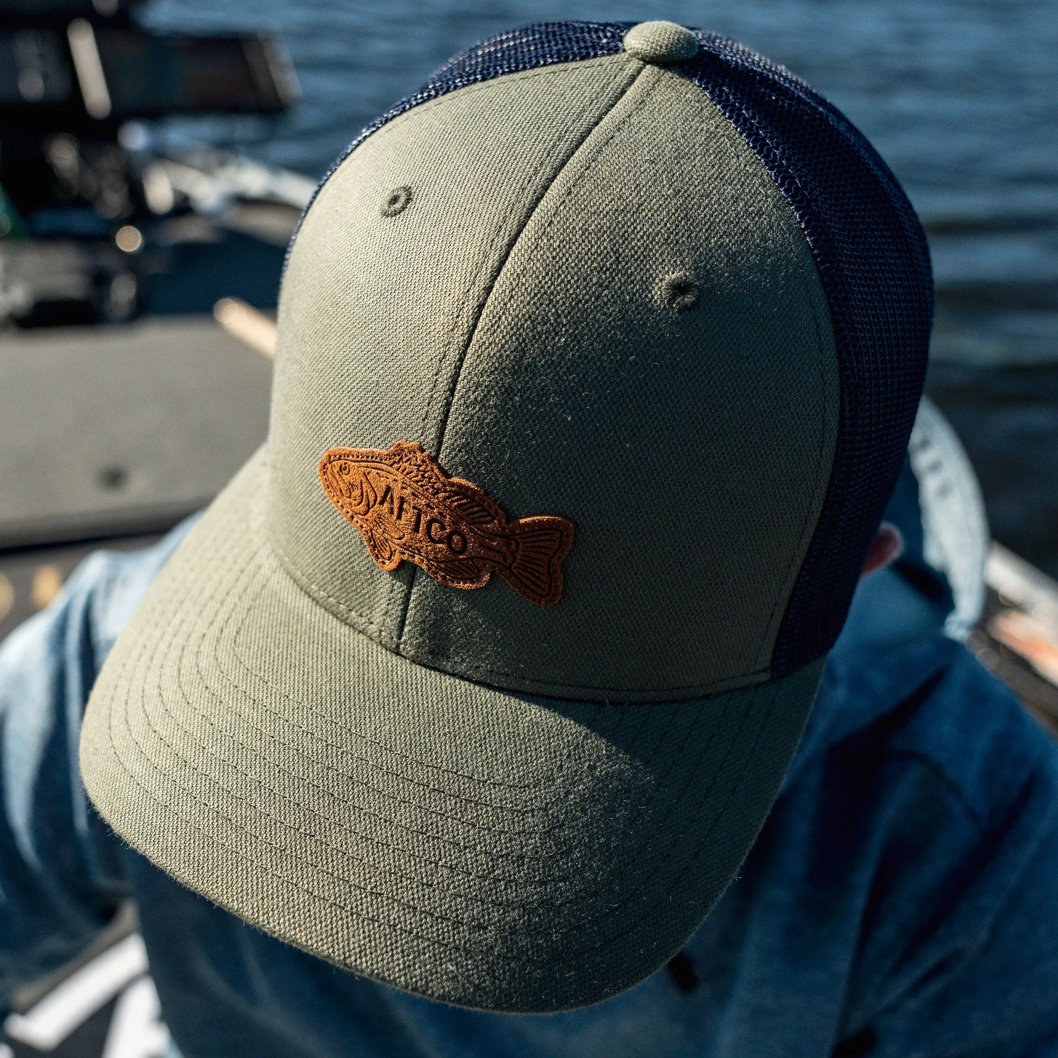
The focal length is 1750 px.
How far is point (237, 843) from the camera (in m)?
0.426
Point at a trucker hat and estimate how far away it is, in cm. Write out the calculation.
Location: (532, 518)
Endpoints: (325, 955), (747, 52)
Apparent span = sqrt((747 - 325)^2 + (955 - 52)^2) = 997 px
Real span: about 24.1 cm
Depth = focal length * real span / apparent span = 1750 * 24.1 / 997 = 42.3 cm
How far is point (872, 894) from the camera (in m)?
0.508
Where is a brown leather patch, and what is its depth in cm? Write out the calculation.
Location: (442, 521)
Endpoints: (319, 466), (561, 574)
Apparent span = sqrt((561 - 319)^2 + (574 - 466)^2) = 265 px
Real span: about 6.4 cm
Depth = focal length * real span / apparent span = 1750 * 6.4 / 265 = 42.3 cm
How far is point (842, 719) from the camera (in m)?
0.518
